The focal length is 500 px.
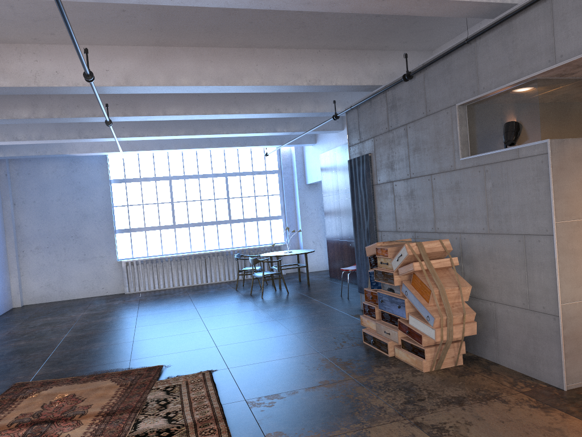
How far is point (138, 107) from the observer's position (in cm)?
807

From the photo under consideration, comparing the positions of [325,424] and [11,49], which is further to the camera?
[11,49]

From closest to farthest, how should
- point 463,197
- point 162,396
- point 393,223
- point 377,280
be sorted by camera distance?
point 162,396 < point 463,197 < point 377,280 < point 393,223

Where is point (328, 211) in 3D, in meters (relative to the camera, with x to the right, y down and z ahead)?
(0.41, -0.45, 12.60)

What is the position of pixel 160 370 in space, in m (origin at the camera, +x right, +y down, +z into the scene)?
(-1.75, 1.63, 5.80)

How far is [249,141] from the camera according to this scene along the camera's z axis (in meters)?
12.6

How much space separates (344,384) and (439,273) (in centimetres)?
150

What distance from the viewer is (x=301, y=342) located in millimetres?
6662

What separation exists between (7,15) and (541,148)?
5.36 meters

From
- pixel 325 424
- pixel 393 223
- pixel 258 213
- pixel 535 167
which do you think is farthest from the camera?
pixel 258 213

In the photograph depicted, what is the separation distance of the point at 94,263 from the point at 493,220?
1096 centimetres

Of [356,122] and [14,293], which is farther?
[14,293]

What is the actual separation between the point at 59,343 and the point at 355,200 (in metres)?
5.17

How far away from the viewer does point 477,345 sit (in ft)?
17.9

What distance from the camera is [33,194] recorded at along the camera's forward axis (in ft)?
41.2

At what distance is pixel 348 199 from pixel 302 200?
322 cm

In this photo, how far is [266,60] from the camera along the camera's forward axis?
6841 mm

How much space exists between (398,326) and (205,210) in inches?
371

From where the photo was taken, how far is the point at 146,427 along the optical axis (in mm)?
4210

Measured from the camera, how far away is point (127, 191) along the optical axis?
43.8ft

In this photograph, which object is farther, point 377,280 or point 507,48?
point 377,280

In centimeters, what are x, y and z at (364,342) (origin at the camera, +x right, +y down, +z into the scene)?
(66, 143, 635)

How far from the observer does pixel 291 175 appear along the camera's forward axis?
47.9ft
